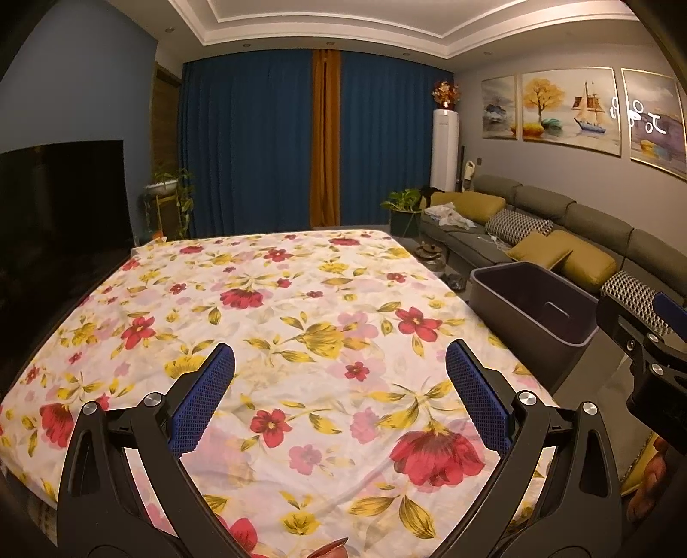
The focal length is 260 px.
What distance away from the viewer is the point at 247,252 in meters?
0.624

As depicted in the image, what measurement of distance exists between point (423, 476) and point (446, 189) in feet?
11.134

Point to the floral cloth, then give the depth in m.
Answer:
[301,326], 0.356 m

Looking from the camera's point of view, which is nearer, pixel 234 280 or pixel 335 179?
pixel 234 280

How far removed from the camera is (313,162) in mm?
2962

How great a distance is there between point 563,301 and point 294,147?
120.71 inches

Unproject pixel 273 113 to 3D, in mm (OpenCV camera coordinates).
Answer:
(-795, -1891, 2607)

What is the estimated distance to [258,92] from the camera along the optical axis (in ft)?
8.044

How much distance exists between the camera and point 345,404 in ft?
0.779

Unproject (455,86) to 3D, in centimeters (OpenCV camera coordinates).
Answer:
(154.6, -253.2, 261.0)

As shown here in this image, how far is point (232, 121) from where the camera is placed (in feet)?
8.293

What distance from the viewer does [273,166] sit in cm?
286.7

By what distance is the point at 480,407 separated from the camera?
0.236ft

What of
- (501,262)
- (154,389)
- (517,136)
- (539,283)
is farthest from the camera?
(517,136)

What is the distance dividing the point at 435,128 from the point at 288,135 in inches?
73.02

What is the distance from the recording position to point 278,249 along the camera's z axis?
0.640 metres

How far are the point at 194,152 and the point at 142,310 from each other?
301.9 centimetres

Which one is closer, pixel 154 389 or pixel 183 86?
pixel 154 389
